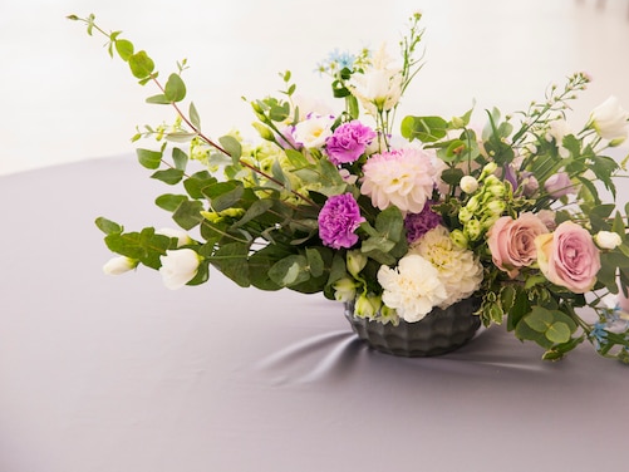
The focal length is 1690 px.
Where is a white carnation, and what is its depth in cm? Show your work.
Position in the image: (451, 264)
Opposite edges: (426, 232), (472, 293)
Span in pixels = sqrt((472 - 426)^2 + (293 - 232)^2) = 76 px
Actual span: about 8.0 cm
Distance from the camera = focal length * actual span / span in pixels = 1690 * 8.0 / 76 = 177.9 cm
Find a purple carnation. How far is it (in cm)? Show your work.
Position in the image: (339, 221)
Opposite edges: (335, 247), (344, 193)
Span in pixels = sqrt((344 - 335)^2 + (247 - 193)^2) = 55 px
Actual span: about 5.7 cm
Distance from the camera = focal length * actual span / span in pixels = 1690 * 5.7 / 55 = 175.1 cm
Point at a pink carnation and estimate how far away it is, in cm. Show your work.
Position in the image: (349, 142)
Opposite edges: (328, 157), (372, 128)
Span in pixels = sqrt((372 - 328)^2 + (157 - 128)^2) = 53 px
Actual span: about 5.5 cm
Distance from the camera = focal length * actual span / span in pixels = 1690 * 5.5 / 53 = 175.4 cm
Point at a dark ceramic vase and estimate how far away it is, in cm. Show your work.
Position in the image: (421, 332)
Opposite edges: (358, 337), (480, 325)
Span in pixels = sqrt((480 - 358)^2 + (337 - 325)^2) = 123 px
Actual span: about 13.4 cm
Distance from the camera = focal length * actual span / span in pixels = 1690 * 13.4 / 123 = 184.1 cm
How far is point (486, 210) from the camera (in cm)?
175.0
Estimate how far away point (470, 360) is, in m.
1.858
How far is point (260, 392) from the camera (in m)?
1.790
